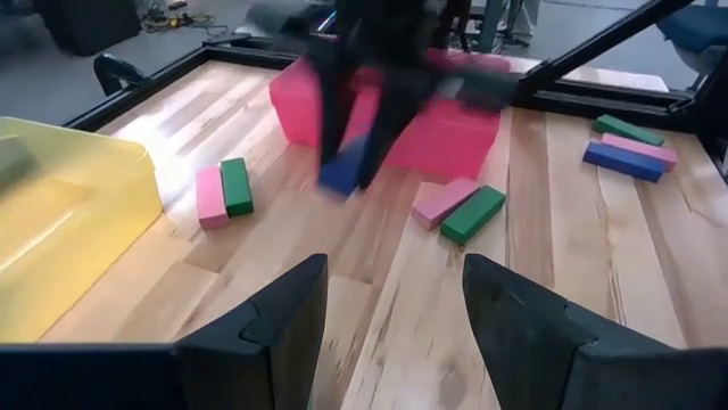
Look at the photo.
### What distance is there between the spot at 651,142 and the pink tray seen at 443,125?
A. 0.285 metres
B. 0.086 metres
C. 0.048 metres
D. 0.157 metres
A

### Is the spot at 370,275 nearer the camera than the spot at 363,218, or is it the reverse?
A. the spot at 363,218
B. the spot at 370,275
B

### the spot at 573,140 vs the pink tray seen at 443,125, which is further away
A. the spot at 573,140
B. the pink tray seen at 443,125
A

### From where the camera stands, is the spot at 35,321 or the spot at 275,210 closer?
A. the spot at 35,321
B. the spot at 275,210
A

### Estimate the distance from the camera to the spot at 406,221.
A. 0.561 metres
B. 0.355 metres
B

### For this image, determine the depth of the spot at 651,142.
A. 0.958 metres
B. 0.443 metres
B

